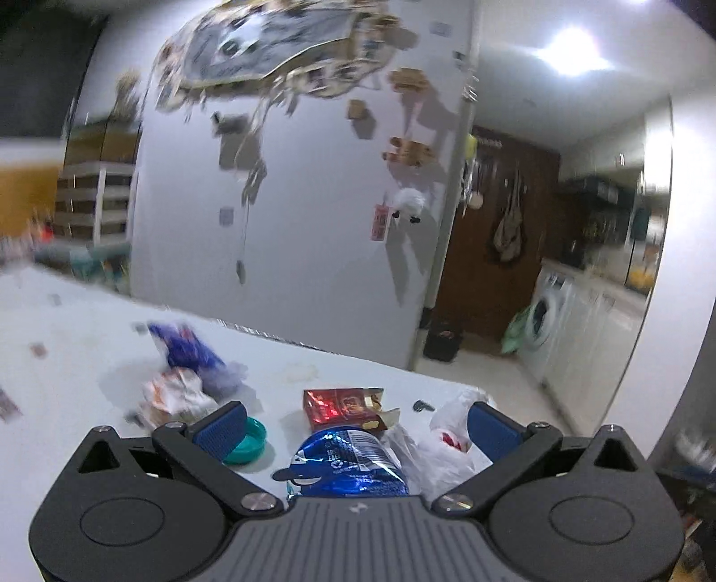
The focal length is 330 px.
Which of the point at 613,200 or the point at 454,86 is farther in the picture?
the point at 613,200

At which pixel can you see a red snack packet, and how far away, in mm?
(343, 405), 327 mm

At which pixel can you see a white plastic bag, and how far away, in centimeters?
[448, 443], 26.4 centimeters

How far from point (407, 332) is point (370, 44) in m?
0.918

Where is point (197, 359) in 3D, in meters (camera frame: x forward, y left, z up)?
(0.312, 0.163, -0.033)

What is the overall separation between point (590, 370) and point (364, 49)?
1.905m

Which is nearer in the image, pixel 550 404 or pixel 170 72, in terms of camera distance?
pixel 170 72

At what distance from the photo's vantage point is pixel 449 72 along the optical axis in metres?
0.740

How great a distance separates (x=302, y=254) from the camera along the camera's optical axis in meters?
0.996

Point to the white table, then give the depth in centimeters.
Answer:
(81, 340), 36.3 centimeters

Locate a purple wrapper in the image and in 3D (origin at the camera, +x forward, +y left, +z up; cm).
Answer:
(188,352), at (32.0, 17.8, -2.6)

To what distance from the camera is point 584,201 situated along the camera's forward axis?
2293 millimetres

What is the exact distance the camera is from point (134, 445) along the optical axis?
81 millimetres

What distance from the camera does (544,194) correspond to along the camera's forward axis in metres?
2.606

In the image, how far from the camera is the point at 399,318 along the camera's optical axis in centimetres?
100.1

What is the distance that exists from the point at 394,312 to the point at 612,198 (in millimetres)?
2222

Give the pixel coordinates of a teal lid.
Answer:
[245, 446]

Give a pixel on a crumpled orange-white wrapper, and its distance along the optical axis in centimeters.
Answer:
[175,396], 26.7 centimeters

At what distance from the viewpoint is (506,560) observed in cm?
4.2

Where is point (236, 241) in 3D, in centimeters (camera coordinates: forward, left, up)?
(102.3, 39.8, 28.1)

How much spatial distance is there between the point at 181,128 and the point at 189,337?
1.038 meters

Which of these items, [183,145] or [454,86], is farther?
[183,145]

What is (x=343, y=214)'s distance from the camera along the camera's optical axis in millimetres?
935
